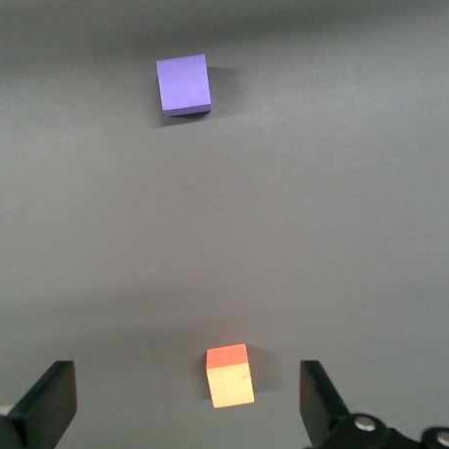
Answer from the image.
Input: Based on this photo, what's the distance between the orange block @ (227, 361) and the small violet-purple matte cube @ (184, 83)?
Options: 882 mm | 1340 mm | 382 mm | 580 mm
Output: 382 mm
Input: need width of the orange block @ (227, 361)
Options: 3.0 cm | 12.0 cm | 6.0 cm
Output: 6.0 cm
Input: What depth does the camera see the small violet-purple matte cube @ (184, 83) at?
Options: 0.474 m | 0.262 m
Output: 0.474 m
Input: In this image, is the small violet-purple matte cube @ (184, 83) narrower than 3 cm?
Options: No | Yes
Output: No
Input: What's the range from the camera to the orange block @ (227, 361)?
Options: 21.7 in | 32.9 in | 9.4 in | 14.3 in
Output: 21.7 in
